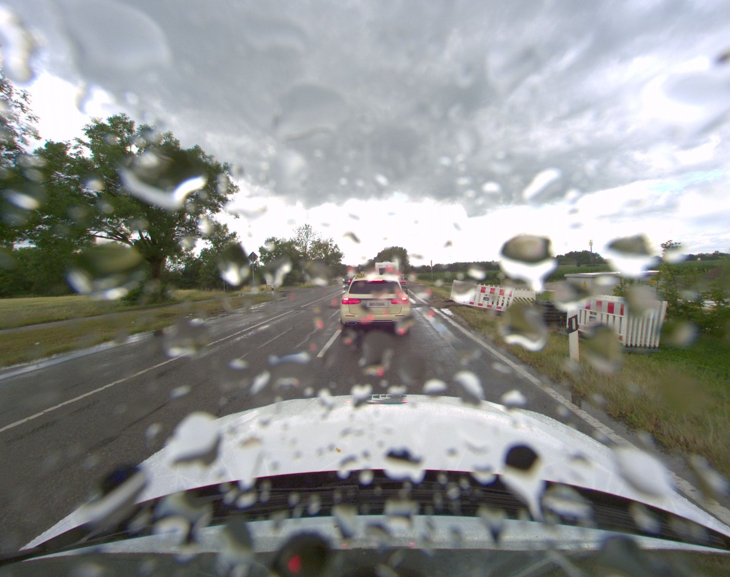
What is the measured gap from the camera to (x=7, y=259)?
6427 centimetres

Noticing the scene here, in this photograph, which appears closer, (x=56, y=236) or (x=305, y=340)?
(x=305, y=340)

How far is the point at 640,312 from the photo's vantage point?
22.9ft

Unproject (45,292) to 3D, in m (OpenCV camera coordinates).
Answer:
(-62.03, 0.55, 65.69)

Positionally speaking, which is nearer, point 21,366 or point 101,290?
point 21,366

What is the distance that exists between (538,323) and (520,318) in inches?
86.1

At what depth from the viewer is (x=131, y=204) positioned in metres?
18.3

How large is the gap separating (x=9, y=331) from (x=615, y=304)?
66.8ft

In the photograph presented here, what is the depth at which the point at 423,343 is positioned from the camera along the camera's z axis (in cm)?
708

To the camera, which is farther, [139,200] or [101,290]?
[101,290]

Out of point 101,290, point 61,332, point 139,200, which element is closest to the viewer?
point 61,332

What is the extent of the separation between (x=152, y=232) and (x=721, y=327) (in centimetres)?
2597

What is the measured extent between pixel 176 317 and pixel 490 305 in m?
13.8

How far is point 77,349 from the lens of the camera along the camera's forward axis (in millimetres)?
8406

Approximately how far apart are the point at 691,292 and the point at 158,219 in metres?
26.1

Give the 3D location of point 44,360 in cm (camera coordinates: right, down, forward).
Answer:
(-712, 157, 760)

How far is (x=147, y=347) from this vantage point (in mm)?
7865

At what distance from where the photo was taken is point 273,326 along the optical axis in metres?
9.89

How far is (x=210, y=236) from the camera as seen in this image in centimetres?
2870

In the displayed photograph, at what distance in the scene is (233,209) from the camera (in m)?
24.9

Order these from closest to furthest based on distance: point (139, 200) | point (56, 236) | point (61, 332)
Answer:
1. point (61, 332)
2. point (56, 236)
3. point (139, 200)

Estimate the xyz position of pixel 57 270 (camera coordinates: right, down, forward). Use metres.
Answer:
(-57.03, -3.43, 62.49)

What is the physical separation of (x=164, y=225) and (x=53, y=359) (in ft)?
54.5
